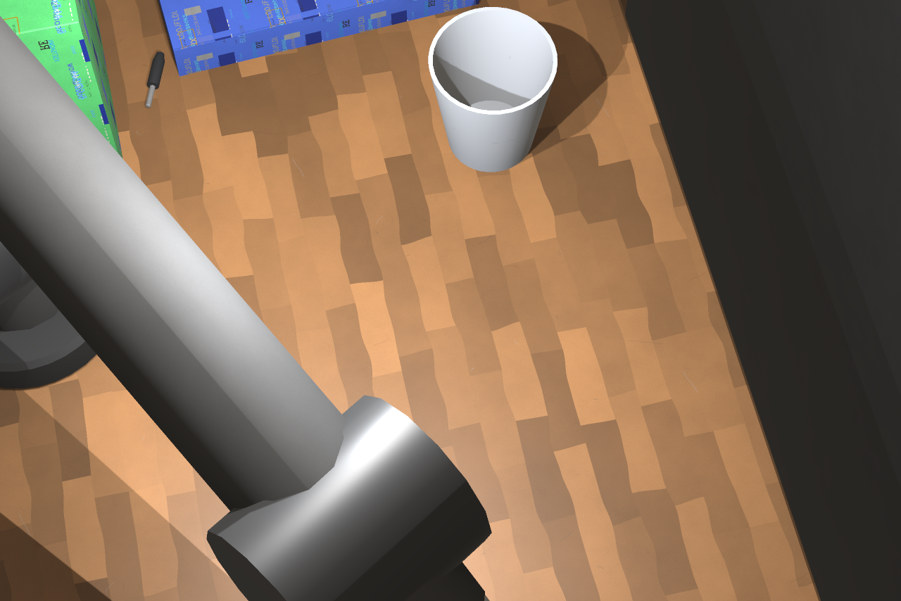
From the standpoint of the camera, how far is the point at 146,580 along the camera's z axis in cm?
121.7

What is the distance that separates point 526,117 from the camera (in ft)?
4.218

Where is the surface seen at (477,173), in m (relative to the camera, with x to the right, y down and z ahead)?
(0.019, -0.091, 1.356)

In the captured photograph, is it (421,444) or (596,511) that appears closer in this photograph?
(421,444)

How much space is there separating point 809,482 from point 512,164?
0.619 meters

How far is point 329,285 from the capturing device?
131.5 cm

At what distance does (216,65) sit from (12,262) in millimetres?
292

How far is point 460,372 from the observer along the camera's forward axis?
128.4 cm

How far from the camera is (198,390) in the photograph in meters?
0.953

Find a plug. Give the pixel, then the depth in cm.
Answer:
[155, 76], 138.4 cm

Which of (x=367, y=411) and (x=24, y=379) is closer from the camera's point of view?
(x=367, y=411)

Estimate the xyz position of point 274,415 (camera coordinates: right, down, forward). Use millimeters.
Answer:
(-88, 58, 954)

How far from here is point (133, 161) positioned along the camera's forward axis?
1.361 meters

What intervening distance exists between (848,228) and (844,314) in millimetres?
92

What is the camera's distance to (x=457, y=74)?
4.401ft

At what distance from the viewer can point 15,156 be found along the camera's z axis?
0.958 m

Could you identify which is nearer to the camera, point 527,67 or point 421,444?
point 421,444

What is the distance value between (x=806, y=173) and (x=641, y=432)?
454 millimetres
